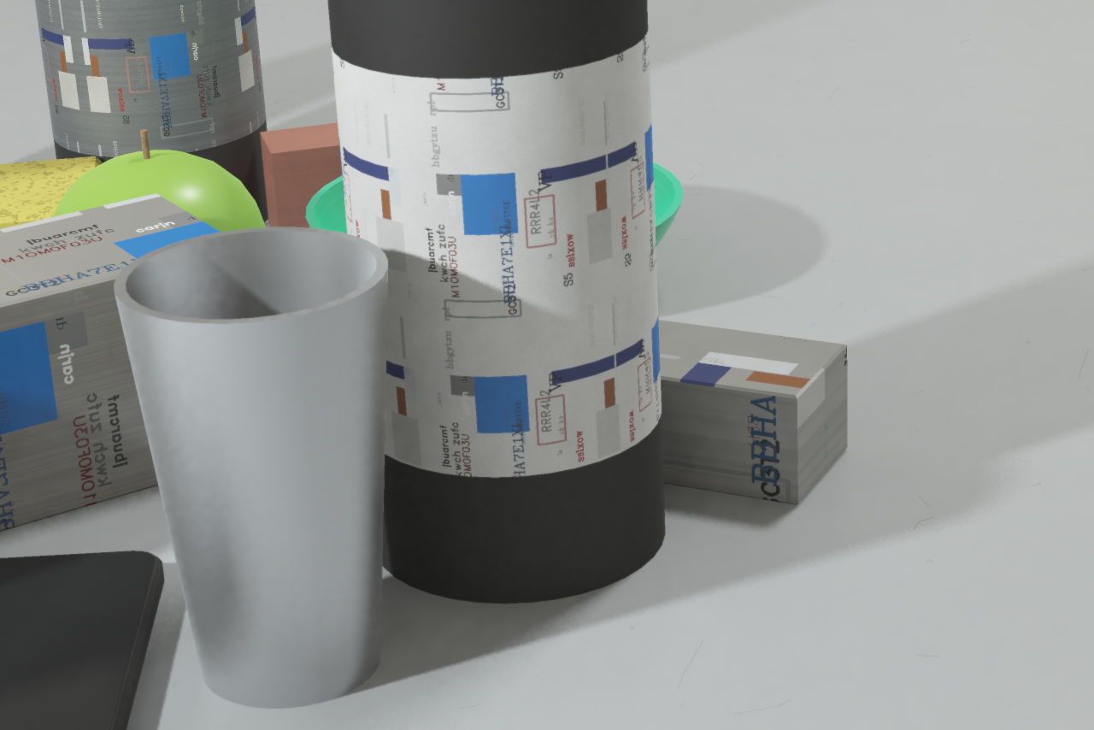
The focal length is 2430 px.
What would you say the width of the cup is (cm)? Format: JSON
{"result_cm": 6}
length the cup please
Give it in cm. Format: JSON
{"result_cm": 13}
